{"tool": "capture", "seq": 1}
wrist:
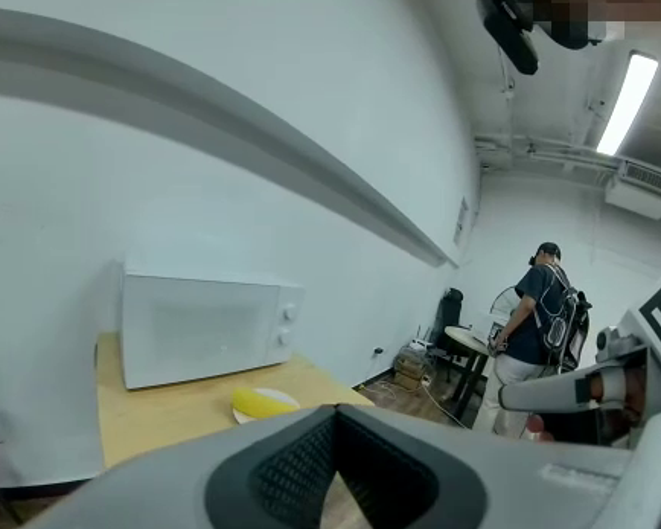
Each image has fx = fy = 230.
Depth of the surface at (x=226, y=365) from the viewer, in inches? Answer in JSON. {"result_in": 20.1}
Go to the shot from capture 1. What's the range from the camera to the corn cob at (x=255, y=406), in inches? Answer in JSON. {"result_in": 16.0}
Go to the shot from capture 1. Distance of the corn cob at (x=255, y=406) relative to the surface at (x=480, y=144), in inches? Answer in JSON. {"result_in": 142.6}
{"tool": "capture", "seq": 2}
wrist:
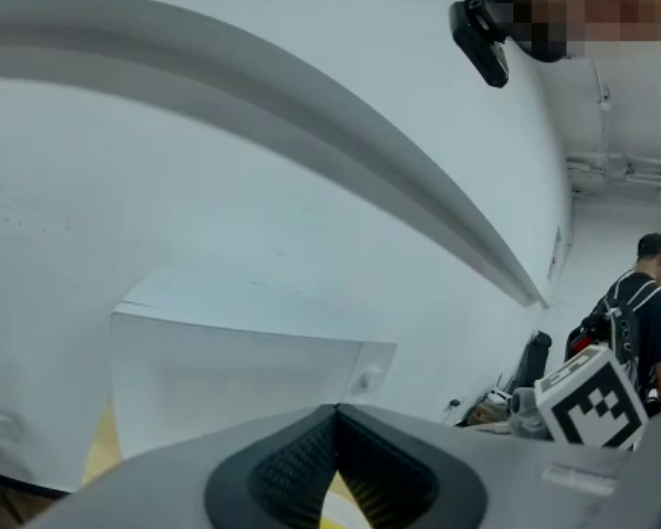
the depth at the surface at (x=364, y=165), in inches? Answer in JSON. {"result_in": 28.3}
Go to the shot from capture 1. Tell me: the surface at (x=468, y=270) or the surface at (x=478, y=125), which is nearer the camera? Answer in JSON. {"result": "surface at (x=478, y=125)"}
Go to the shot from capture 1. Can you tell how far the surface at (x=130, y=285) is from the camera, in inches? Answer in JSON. {"result_in": 13.1}
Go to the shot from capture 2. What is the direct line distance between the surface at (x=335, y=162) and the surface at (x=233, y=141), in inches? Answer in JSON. {"result_in": 11.4}
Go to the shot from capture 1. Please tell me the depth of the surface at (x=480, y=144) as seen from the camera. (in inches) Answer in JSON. {"result_in": 103.1}
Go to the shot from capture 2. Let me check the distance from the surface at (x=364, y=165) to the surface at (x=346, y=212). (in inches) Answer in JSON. {"result_in": 6.7}
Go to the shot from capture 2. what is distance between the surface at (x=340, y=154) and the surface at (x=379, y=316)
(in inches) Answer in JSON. {"result_in": 22.7}
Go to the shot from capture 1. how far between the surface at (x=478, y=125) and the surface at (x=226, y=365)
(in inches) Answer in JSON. {"result_in": 135.5}
